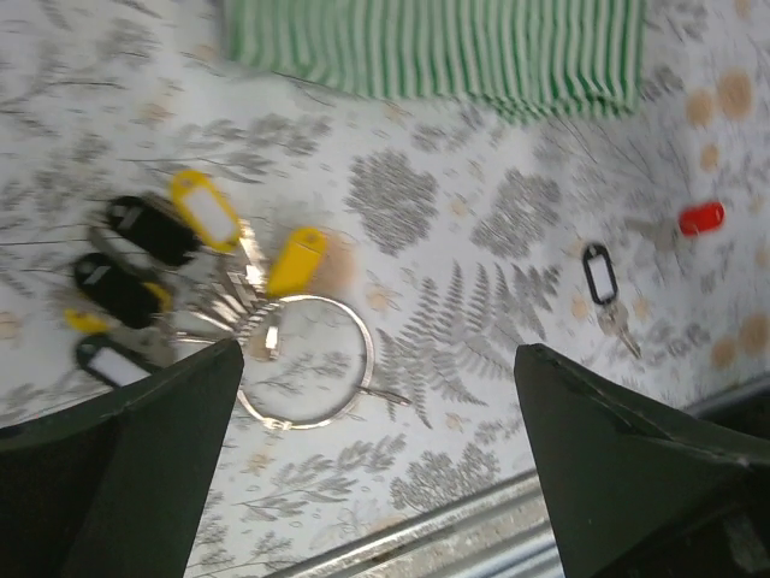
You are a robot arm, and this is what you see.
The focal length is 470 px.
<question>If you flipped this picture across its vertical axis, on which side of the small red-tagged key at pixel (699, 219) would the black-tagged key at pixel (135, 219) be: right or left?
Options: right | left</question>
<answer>right</answer>
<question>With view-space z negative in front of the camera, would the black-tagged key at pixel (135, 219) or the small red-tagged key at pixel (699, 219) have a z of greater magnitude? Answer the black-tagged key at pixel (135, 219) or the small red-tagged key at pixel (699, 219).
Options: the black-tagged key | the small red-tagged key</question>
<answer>the small red-tagged key</answer>
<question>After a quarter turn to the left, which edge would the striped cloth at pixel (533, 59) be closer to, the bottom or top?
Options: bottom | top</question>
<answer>top</answer>
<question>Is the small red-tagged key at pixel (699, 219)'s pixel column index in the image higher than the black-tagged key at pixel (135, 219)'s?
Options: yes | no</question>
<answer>yes</answer>
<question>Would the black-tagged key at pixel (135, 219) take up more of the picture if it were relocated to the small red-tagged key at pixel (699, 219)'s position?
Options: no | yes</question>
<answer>no</answer>
